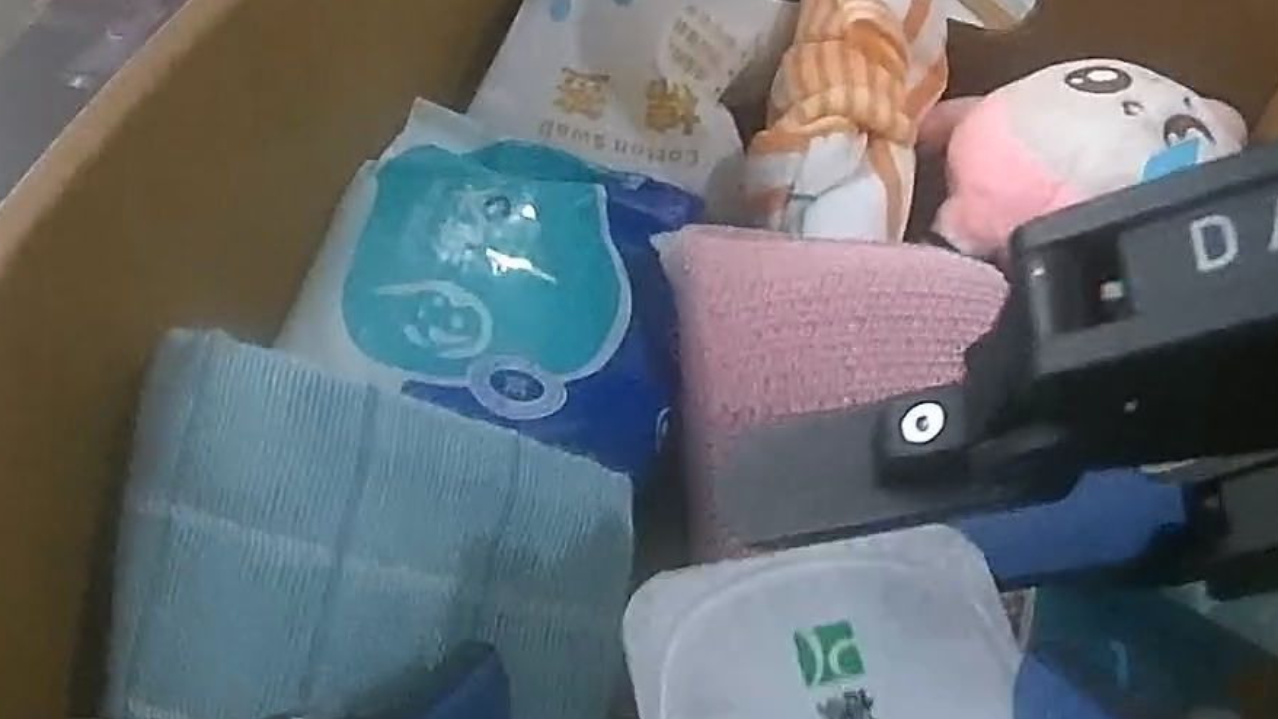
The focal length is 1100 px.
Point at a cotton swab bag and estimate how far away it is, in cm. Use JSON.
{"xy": [607, 44], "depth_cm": 32.5}
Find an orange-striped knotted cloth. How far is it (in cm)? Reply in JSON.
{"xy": [855, 102], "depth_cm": 31.6}
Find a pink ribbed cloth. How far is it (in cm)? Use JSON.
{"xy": [826, 320], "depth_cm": 25.3}
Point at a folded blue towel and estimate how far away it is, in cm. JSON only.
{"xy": [345, 524], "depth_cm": 17.2}
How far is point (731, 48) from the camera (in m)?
0.333
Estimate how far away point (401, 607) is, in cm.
17.5
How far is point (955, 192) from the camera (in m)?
0.312
